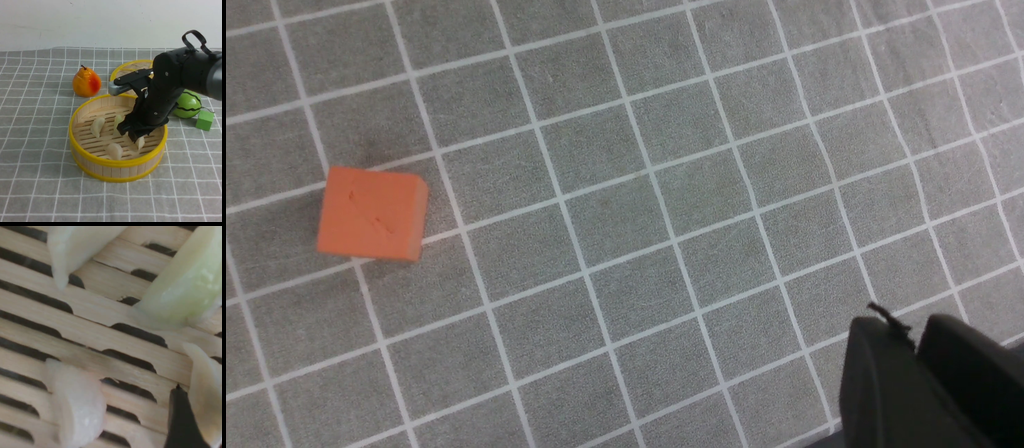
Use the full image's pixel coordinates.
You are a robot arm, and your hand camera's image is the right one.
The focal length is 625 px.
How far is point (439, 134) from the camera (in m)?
0.31
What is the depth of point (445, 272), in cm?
30.2
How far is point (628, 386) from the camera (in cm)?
31.8
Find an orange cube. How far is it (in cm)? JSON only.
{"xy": [372, 214], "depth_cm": 26.4}
